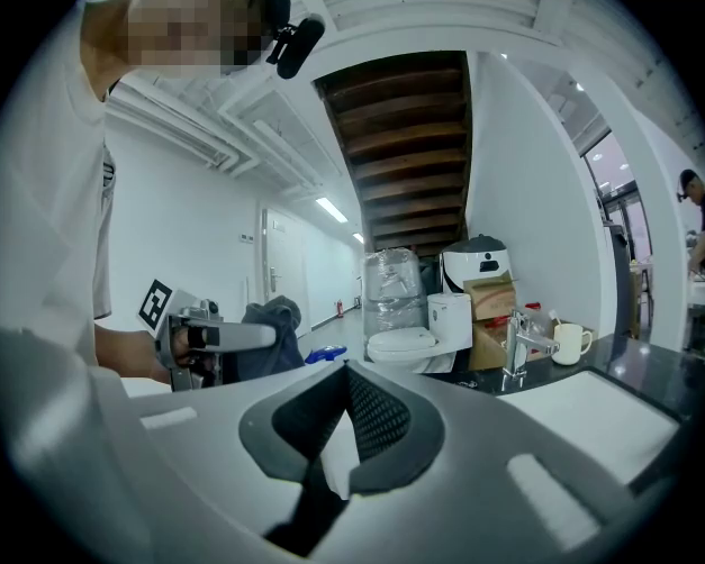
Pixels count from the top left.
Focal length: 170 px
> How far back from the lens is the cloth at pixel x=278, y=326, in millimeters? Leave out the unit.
176
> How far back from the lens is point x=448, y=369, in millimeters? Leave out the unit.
1019
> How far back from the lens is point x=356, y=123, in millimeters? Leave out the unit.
1159
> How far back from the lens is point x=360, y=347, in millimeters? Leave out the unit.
2140
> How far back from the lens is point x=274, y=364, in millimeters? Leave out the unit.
167
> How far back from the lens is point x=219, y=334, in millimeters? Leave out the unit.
143
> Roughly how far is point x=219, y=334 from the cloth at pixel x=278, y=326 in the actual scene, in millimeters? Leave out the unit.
62
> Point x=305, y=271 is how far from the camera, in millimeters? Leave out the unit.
2905
